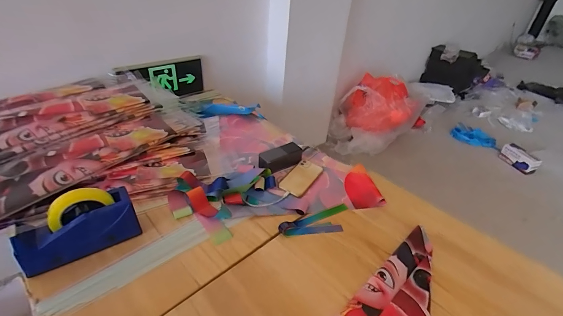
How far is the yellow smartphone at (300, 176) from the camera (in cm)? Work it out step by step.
Edges: (313, 163), (288, 192)
True span across the line of sight ≈ 11.0 cm
Apparent span = √((313 − 288)² + (192 − 163)²) = 38 px
Focal length ≈ 290 px
Distance from the camera = focal length × true span / apparent span = 290 × 11.0 / 38 = 83.9 cm
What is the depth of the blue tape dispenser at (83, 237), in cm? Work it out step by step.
Edges: (13, 255), (133, 207)
True span across the line of sight ≈ 25.0 cm
Apparent span = √((133 − 13)² + (255 − 207)²) = 129 px
Distance from the camera = focal length × true span / apparent span = 290 × 25.0 / 129 = 56.2 cm
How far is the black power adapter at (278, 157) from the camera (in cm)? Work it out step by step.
Edges: (258, 165), (303, 150)
True span across the line of sight ≈ 14.3 cm
Apparent span = √((303 − 258)² + (165 − 150)²) = 47 px
Distance from the camera = focal length × true span / apparent span = 290 × 14.3 / 47 = 88.2 cm
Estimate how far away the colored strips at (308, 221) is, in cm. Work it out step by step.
Edges: (278, 230), (348, 208)
True span across the line of sight ≈ 17.8 cm
Apparent span = √((348 − 278)² + (230 − 208)²) = 73 px
Distance from the camera = focal length × true span / apparent span = 290 × 17.8 / 73 = 70.7 cm
